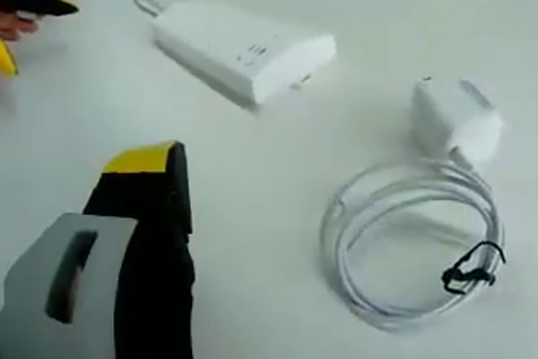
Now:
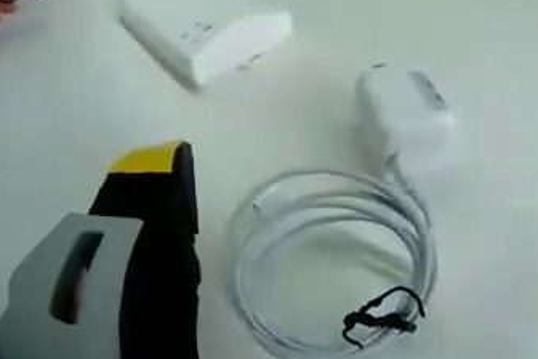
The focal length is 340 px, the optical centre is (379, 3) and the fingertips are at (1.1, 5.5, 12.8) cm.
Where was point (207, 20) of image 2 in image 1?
[260, 43]
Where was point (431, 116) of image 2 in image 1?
[482, 114]
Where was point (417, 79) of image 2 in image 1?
[465, 86]
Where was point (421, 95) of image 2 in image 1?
[472, 98]
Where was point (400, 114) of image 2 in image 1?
[456, 114]
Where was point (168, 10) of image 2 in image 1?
[213, 35]
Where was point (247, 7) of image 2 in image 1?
[291, 32]
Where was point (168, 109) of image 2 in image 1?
[225, 126]
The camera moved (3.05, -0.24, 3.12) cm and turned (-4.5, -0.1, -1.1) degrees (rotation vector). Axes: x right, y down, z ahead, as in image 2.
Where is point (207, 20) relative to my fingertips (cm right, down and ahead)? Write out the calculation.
Match in image 1: (260, 43)
Lens distortion: too large to triangulate
Estimated depth ~ 22.3 cm
Right of the camera ~ -12.5 cm
Down from the camera ~ 1.2 cm
Offset = (right, down, depth) - fingertips = (-12.5, 1.2, 22.3) - (1.1, 5.5, 12.8) = (-13.6, -4.3, 9.5) cm
Is that point where the fingertips would close? no
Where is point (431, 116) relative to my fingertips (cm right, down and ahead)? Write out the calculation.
Match in image 1: (482, 114)
Lens distortion: too large to triangulate
Estimated depth ~ 13.6 cm
Right of the camera ~ 2.2 cm
Down from the camera ~ 4.7 cm
Offset = (right, down, depth) - fingertips = (2.2, 4.7, 13.6) - (1.1, 5.5, 12.8) = (1.1, -0.8, 0.8) cm
Is that point where the fingertips would close? maybe
